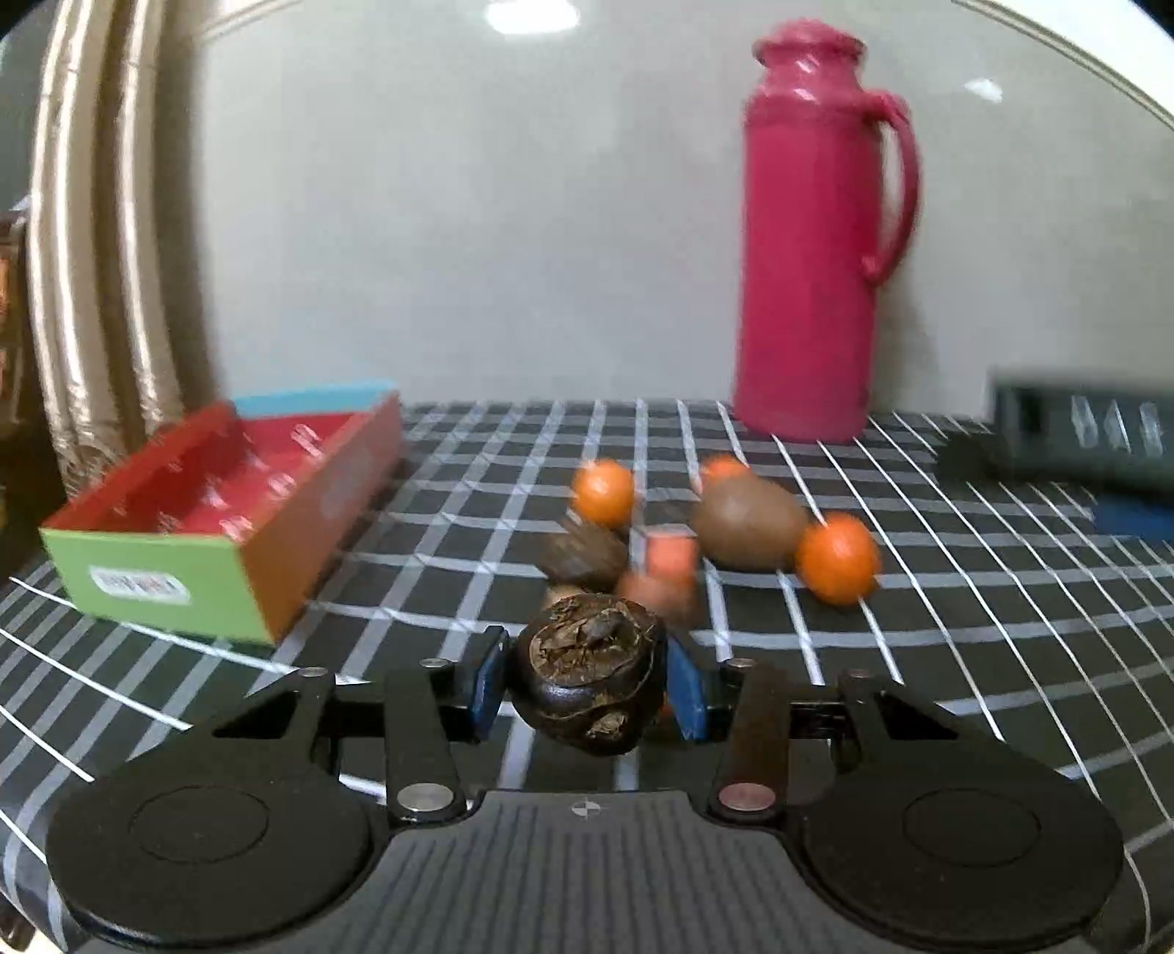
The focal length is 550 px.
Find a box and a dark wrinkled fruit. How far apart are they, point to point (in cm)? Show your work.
Box: at (189, 551), depth ≈ 19.2 cm
Dark wrinkled fruit: at (585, 671), depth ≈ 12.0 cm
Gap in the image plane ≈ 17.3 cm
Depth gap = 19.2 - 12.0 = 7.2 cm
Total distance = √(gap in the image plane² + depth gap²) = √(17.3² + 7.2²) = 18.7 cm
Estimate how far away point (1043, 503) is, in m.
0.33
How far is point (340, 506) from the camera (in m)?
0.30
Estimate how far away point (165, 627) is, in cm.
21.9
